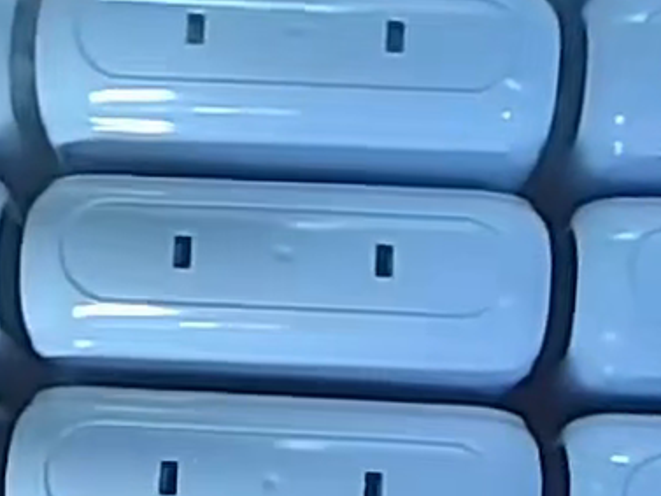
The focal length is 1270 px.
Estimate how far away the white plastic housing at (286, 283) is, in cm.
18.5
